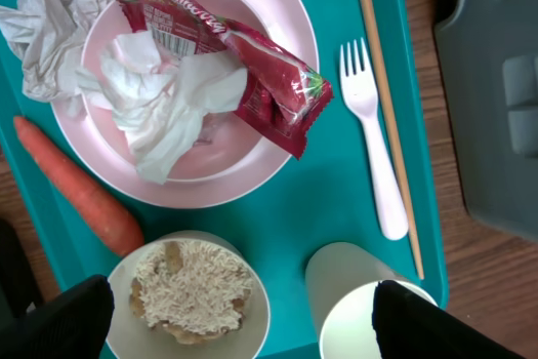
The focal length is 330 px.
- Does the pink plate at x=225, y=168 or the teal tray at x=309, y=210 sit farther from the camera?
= teal tray
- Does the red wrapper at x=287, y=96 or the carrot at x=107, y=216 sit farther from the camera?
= carrot
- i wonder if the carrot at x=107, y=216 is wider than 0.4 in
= yes
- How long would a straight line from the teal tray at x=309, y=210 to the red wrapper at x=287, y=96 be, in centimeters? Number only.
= 12.2
